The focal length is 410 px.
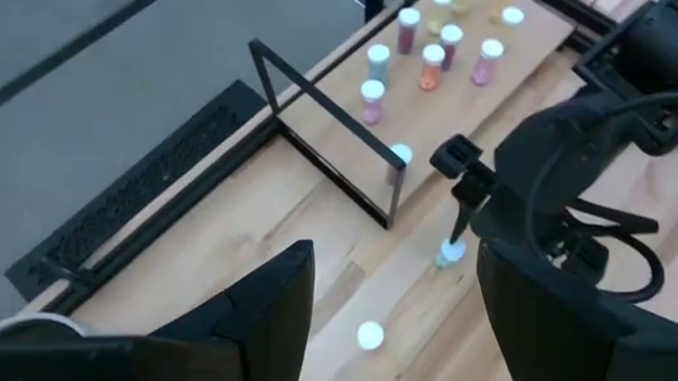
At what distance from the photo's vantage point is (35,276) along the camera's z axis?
0.79 metres

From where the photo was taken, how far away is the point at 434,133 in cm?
51.6

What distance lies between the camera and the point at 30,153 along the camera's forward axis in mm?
1540

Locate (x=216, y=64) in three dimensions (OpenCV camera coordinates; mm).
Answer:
(-492, -507, 1668)

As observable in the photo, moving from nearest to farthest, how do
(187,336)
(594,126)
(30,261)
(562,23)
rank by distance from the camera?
(187,336), (594,126), (562,23), (30,261)

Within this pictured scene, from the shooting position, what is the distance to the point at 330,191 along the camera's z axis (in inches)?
21.18

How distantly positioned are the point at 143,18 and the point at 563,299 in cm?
206.8

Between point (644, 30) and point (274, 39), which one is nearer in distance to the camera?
point (644, 30)

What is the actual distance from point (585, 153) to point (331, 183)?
338 millimetres

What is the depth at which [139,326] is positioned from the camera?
18.99 inches

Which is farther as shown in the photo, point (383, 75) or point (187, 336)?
point (383, 75)

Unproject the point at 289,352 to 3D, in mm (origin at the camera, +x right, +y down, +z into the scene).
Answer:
(-10, 32, 82)

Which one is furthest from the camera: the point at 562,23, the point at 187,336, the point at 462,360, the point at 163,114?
the point at 163,114

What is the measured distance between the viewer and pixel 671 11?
248 mm

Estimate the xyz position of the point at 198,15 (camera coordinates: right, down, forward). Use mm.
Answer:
(-600, -751, 1772)

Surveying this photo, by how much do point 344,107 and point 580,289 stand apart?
1.570ft

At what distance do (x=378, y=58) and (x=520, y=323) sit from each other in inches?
17.48

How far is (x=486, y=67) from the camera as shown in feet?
1.66

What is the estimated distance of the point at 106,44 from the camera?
1.73m

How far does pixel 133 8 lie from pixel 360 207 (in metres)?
1.77

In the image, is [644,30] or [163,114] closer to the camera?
[644,30]

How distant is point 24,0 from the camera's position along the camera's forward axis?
1.84 meters

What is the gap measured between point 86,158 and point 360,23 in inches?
46.74
